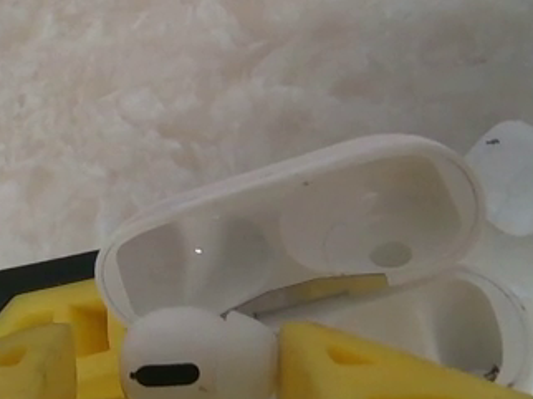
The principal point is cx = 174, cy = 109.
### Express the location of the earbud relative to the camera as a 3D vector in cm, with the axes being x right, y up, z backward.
(0.2, -3.4, -8.6)

